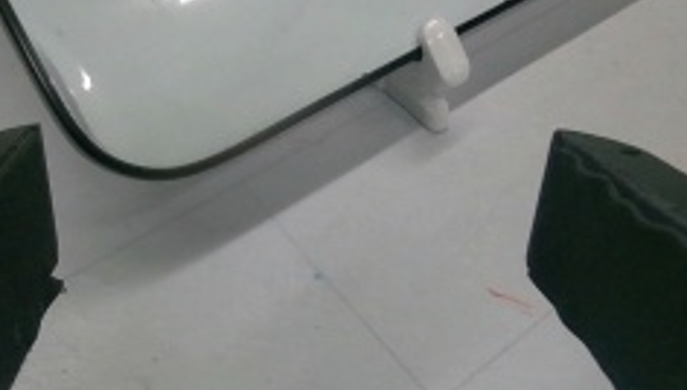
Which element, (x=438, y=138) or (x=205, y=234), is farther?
(x=438, y=138)

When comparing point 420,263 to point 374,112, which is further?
point 374,112

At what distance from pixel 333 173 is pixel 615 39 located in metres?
0.140

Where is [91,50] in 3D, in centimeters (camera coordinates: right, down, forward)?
(-6.6, -3.8, 15.9)

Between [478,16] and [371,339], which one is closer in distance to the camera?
[371,339]

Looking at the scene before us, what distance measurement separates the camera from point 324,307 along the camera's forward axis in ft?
0.613

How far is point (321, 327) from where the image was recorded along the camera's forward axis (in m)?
0.183

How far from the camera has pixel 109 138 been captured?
0.525 feet

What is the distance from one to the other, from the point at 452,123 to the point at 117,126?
4.92 inches

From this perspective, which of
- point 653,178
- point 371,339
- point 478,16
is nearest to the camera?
point 653,178

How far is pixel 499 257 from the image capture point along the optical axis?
20.6cm

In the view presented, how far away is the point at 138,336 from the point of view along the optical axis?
173 millimetres

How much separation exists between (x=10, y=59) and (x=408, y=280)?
17.1 cm

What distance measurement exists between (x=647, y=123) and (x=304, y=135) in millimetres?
127

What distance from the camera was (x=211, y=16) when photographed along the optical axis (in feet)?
0.579

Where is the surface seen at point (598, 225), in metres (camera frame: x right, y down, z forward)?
(0.035, 0.004, 0.093)

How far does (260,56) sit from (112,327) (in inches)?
3.51

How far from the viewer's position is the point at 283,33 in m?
0.187

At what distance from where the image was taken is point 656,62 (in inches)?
10.72

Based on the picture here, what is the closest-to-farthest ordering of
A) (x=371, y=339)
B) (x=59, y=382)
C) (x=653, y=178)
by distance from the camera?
(x=653, y=178), (x=59, y=382), (x=371, y=339)

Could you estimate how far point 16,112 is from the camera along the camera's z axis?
0.216 metres

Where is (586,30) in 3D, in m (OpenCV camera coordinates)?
(0.099, -0.067, 0.280)

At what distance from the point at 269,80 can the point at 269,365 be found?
82mm
